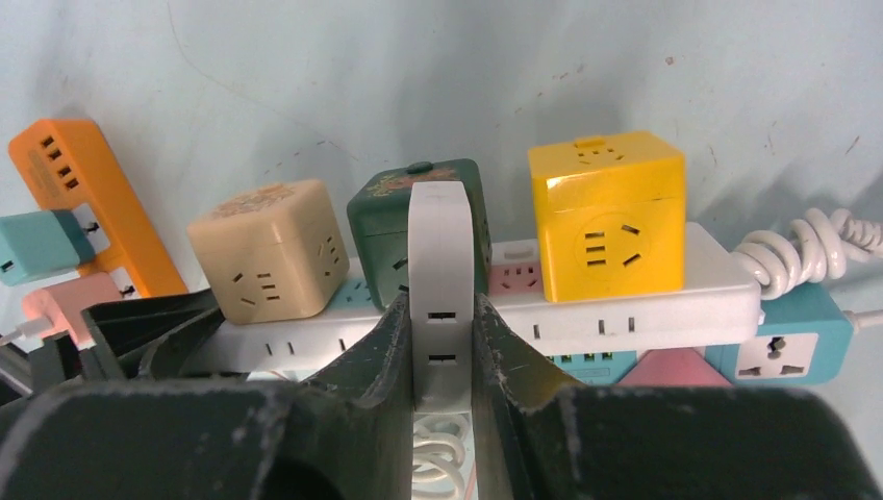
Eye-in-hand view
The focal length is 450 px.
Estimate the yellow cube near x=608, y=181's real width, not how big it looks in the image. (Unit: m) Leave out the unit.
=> 0.058
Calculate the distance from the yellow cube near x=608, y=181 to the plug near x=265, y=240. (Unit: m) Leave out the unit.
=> 0.156
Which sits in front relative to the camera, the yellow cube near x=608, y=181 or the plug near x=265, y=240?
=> yellow cube
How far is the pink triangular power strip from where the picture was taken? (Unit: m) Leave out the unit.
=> 0.226
